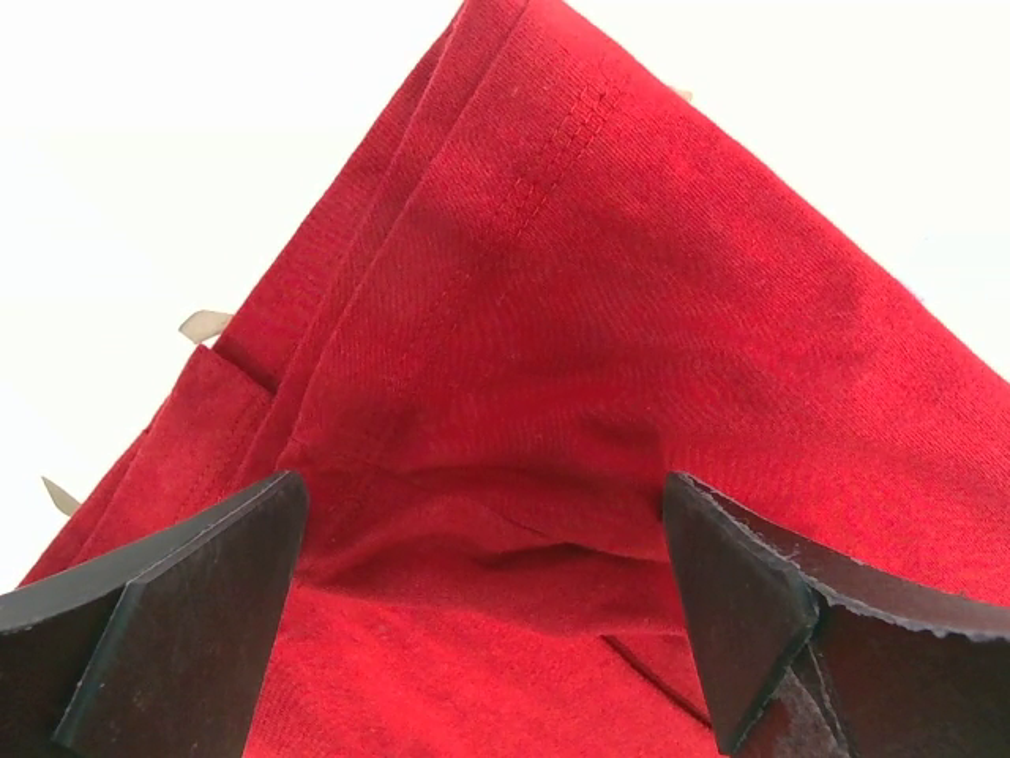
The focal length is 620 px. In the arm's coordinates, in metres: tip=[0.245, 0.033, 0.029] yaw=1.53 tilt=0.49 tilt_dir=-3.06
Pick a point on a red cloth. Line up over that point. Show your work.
Red cloth: pixel (553, 296)
Spot straight below the gripper: (485, 465)
Offset right in the image ≈ 0.015 m
Offset up in the image ≈ 0.044 m
Image right, in the arm's axes = (cos(yaw), sin(yaw)) = (cos(1.53), sin(1.53)) = (0.041, 0.999)
Image up, in the arm's axes = (-sin(yaw), cos(yaw)) = (-0.999, 0.041)
Move = offset right × image right + offset up × image up = 0.015 × (0.041, 0.999) + 0.044 × (-0.999, 0.041) = (-0.043, 0.017) m
Target = tip + move = (0.245, 0.033) + (-0.043, 0.017) = (0.202, 0.050) m
Length of the move = √((-0.043)² + 0.017²) = 0.046 m
Already lined up (within 0.02 m)? 0.046 ≥ 0.02, so no
